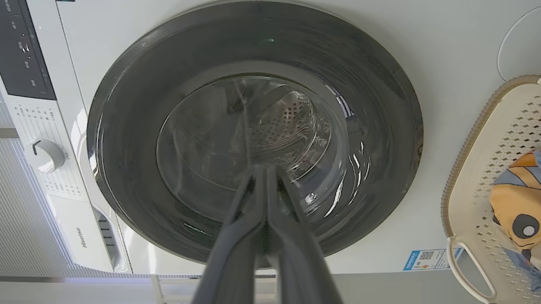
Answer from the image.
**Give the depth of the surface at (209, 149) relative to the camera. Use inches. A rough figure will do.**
20 inches

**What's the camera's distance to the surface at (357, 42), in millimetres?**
351 millimetres

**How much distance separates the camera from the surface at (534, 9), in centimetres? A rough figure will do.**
39 centimetres

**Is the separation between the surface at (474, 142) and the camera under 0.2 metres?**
No

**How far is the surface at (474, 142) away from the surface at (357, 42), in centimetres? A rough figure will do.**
26 centimetres

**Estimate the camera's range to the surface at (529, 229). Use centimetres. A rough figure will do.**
46 centimetres

